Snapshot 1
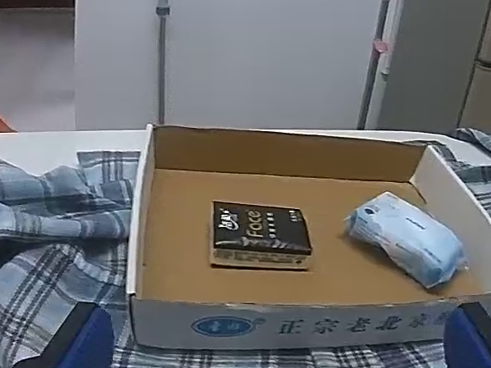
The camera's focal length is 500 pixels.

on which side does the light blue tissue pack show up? right
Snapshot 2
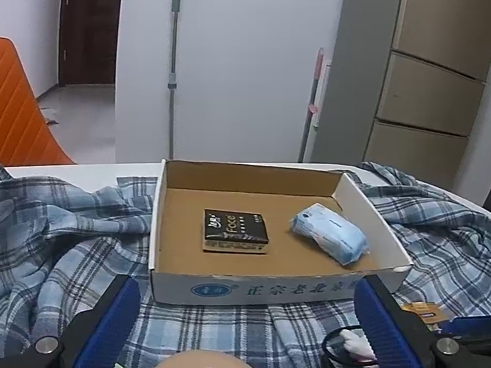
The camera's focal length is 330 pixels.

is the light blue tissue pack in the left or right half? right
